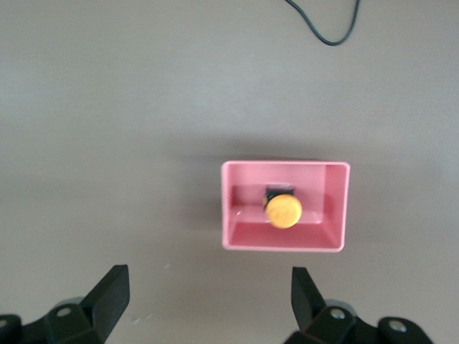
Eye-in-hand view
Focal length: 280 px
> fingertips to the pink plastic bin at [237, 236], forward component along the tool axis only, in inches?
~7.8in.
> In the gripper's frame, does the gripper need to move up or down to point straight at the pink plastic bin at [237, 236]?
Down.
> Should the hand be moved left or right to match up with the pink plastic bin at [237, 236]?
Right.
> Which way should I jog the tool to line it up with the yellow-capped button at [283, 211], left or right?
Right.
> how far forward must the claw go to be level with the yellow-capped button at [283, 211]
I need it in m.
~0.151m.
